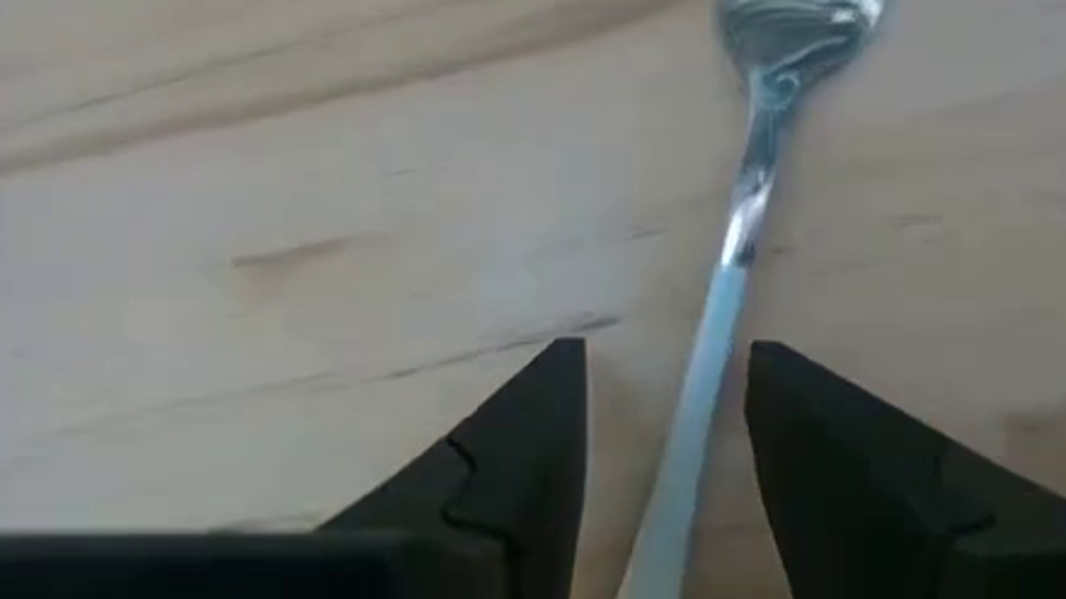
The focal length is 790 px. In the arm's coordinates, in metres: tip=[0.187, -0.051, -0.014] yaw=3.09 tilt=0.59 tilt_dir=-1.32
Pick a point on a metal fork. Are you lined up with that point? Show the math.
Metal fork: pixel (791, 15)
Where the gripper would land: (675, 372)
Error right in the picture ~ 0.018 m
Error up in the picture ~ 0.052 m
Picture right, in the arm's axes = (cos(yaw), sin(yaw)) = (cos(3.09), sin(3.09)) = (-0.999, 0.052)
Picture up, in the arm's axes = (-sin(yaw), cos(yaw)) = (-0.052, -0.999)
Move = error right * picture right + error up * picture up = 0.018 * (-0.999, 0.052) + 0.052 * (-0.052, -0.999) = (-0.021, -0.051) m
Goal = tip + move = (0.187, -0.051) + (-0.021, -0.051) = (0.166, -0.102) m
Length of the move = sqrt((-0.021)**2 + (-0.051)**2) = 0.055 m
Lined up (within 0.02 m)? 0.055 >= 0.02, so no
